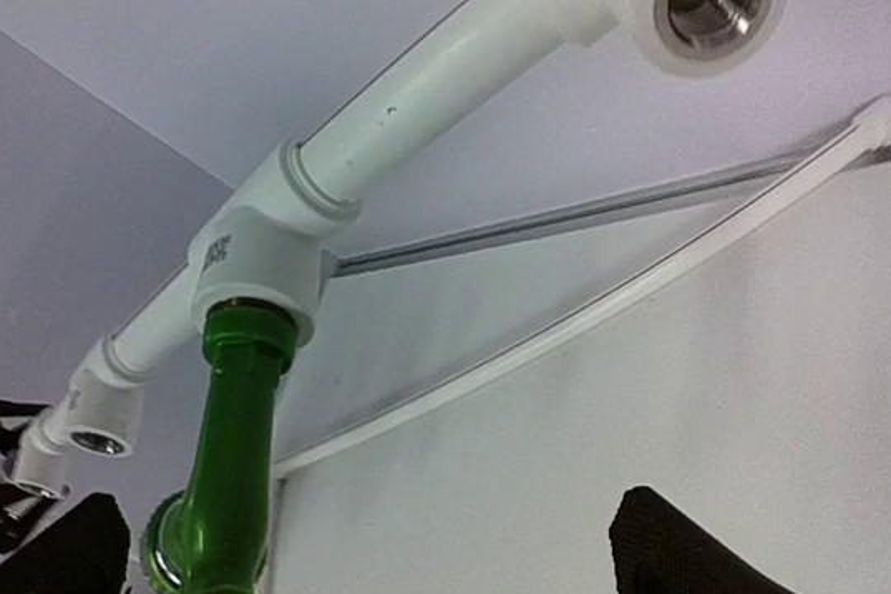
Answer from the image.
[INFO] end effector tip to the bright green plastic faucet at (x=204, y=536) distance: 5 cm
